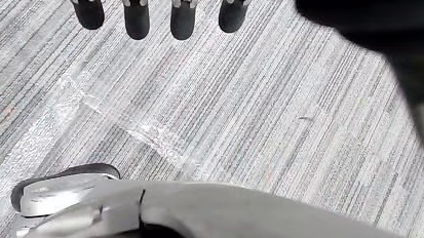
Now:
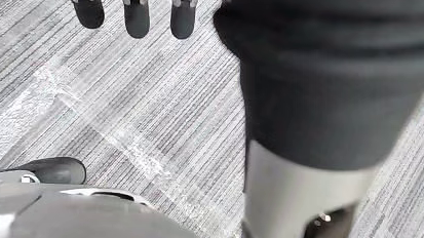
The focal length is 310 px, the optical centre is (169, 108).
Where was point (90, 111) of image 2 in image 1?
[115, 110]
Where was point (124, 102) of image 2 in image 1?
[145, 98]
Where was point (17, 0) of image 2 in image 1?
[31, 12]
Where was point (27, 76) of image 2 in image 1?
[51, 85]
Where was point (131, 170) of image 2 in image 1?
[161, 162]
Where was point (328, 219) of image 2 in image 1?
moved
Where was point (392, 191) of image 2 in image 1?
[401, 150]
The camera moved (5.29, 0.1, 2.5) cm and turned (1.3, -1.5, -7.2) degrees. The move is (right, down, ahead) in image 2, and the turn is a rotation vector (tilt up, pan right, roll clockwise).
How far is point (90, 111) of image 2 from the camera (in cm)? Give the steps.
In image 1: (115, 110)
Lens distortion: small
Corrected for the turn = (115, 110) rotated by (-1.3, 1.5, 7.2) degrees = (123, 111)
Disparity in x = 123 - 90 = 33 px
Pixels from centre = 123 - 169 = -46 px
Depth = (focal length * move right - pixels from centre * move ahead) / disparity = (310 * 5.29 - (-46) * 2.5) / 33 = (1639.9 - (-115)) / 33 = 1754.9 / 33 = 53.2 cm
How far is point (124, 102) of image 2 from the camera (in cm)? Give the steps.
In image 1: (145, 98)
Lens distortion: small
Corrected for the turn = (145, 98) rotated by (-1.3, 1.5, 7.2) degrees = (154, 103)
Disparity in x = 154 - 124 = 30 px
Pixels from centre = 154 - 169 = -15 px
Depth = (focal length * move right - pixels from centre * move ahead) / disparity = (310 * 5.29 - (-15) * 2.5) / 30 = (1639.9 - (-37.5)) / 30 = 1677.4 / 30 = 55.9 cm
